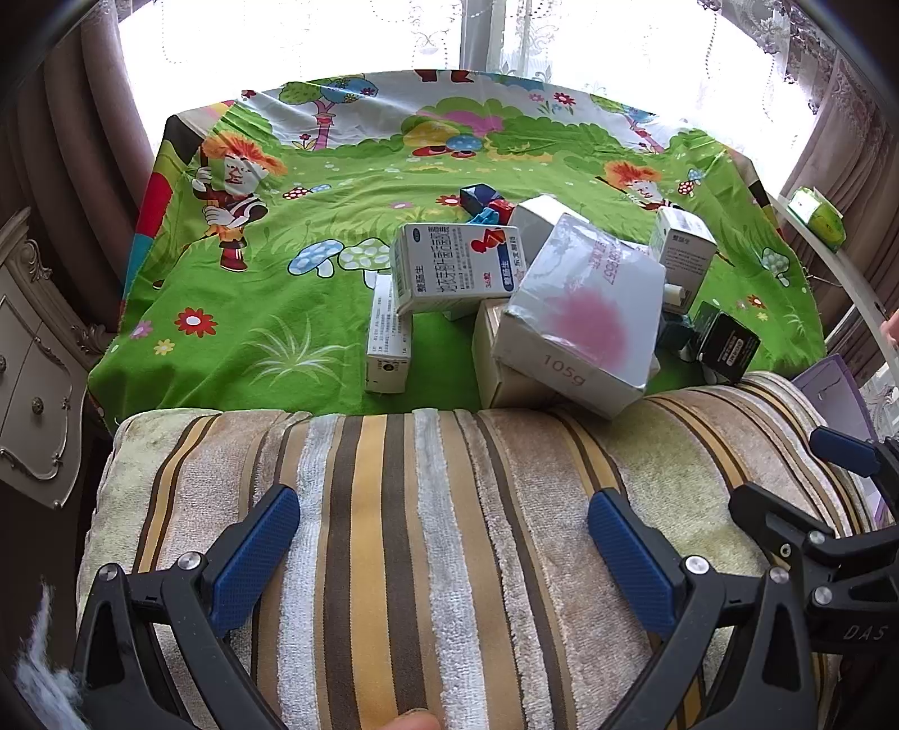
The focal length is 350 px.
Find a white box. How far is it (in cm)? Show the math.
Pixel: (388, 353)
Opposite edges: (368, 332), (411, 336)
Span in pixels = sqrt((411 - 368)^2 + (336 - 332)^2) = 43 px
Physical span ≈ 2.4 cm
Distance = focal length * physical span / span in pixels = 350 * 2.4 / 43 = 19.5 cm
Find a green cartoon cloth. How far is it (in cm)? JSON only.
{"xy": [248, 305], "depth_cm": 23.3}
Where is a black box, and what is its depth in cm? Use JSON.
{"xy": [725, 346], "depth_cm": 17.2}
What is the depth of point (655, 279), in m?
0.147
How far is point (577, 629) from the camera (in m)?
0.070
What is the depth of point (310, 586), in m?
0.081
